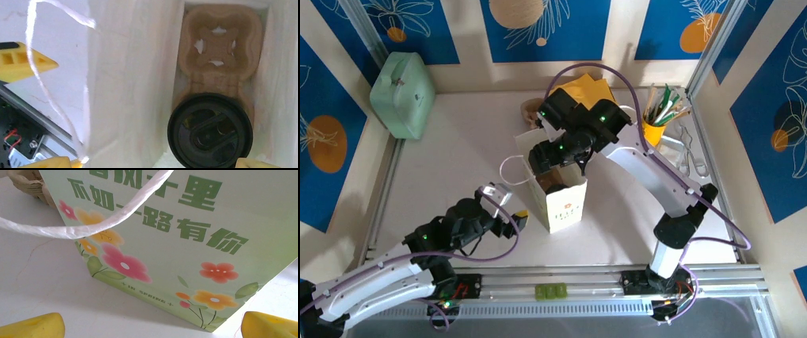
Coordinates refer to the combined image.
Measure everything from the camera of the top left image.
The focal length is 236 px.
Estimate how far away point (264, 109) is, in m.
0.263
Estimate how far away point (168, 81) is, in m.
0.293
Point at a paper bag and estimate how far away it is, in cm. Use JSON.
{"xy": [121, 91], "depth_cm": 16.8}
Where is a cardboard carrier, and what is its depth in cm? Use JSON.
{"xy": [247, 32], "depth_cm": 30.9}
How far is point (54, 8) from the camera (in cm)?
42.2
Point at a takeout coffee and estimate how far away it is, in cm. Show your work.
Location: (211, 132)
Endpoints: (180, 163), (238, 104)
Apparent span = sqrt((238 - 180)**2 + (163 - 104)**2) = 83 px
Physical span ~ 8.6 cm
Distance = focal length * physical span / apparent span = 236 * 8.6 / 83 = 24.5 cm
